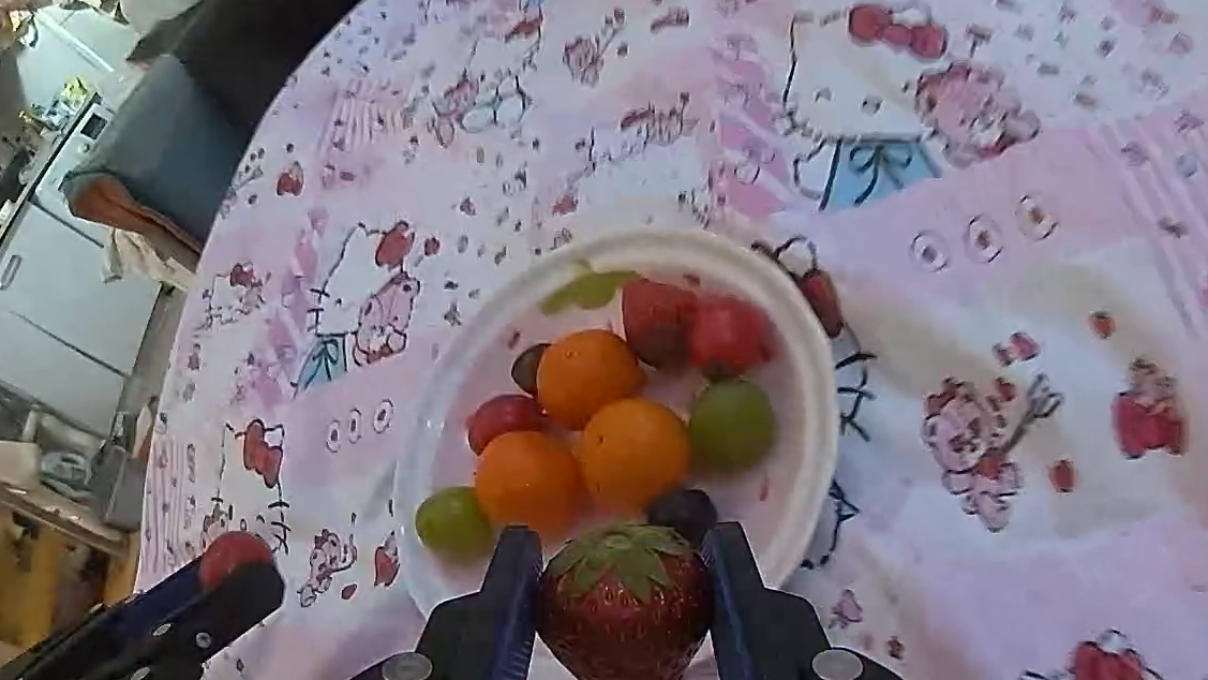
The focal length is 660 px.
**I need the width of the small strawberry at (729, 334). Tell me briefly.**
Roughly 0.031 m.

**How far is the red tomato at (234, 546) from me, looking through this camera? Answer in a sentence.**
I'd estimate 0.203 m.

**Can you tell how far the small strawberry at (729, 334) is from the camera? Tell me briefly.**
Somewhere near 0.238 m.

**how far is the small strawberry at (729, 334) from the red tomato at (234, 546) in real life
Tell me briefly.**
Looks like 0.197 m.

